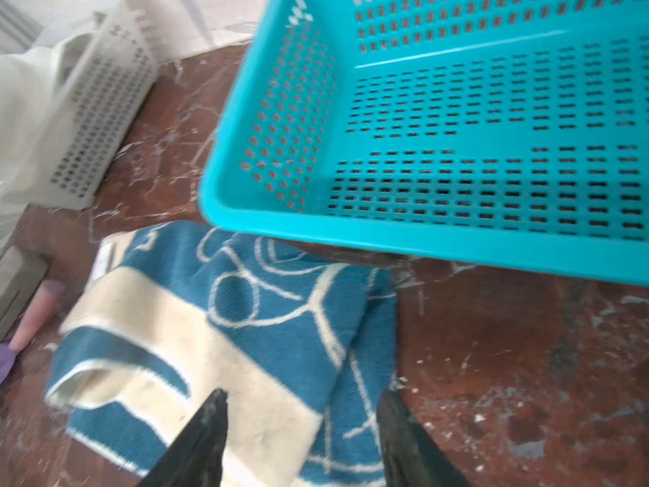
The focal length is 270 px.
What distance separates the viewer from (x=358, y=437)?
0.182 meters

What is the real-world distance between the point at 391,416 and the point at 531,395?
5.69 inches

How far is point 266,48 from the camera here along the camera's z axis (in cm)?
21.4

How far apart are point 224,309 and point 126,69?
0.436 metres

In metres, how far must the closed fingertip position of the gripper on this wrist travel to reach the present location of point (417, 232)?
0.080

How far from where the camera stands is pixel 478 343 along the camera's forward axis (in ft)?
0.632

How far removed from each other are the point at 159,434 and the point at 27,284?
338mm

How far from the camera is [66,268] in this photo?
37.1cm

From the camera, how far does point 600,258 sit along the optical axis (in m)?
0.101

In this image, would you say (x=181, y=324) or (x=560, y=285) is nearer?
(x=560, y=285)

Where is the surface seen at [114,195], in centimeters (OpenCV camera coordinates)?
(-32.4, -6.9, 39.3)

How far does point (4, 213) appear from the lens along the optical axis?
50.4 cm

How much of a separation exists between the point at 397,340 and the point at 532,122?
0.188 metres

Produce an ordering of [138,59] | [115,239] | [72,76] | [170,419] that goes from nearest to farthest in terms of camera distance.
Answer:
1. [170,419]
2. [115,239]
3. [72,76]
4. [138,59]

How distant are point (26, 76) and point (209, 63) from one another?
23.5 cm

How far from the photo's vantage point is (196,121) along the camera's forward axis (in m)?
0.388

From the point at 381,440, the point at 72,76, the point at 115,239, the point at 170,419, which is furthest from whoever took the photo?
the point at 72,76

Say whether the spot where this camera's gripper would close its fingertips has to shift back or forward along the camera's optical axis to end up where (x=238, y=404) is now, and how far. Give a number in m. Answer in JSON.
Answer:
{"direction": "forward", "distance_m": 0.086}

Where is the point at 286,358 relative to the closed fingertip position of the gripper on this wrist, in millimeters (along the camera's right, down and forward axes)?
(-17, 23, 94)

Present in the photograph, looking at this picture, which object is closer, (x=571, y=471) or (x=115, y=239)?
(x=571, y=471)

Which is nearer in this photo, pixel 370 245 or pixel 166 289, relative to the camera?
pixel 370 245

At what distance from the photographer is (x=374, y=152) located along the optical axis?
266 mm

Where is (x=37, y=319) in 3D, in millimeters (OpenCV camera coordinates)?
(-375, 93, 322)

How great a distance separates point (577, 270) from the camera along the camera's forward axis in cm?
10.2

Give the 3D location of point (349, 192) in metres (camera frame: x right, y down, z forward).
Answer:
(0.021, -0.044, 0.259)

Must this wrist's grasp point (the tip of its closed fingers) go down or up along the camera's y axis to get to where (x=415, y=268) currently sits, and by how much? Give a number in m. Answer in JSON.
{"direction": "up", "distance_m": 0.032}

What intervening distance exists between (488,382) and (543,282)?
71 millimetres
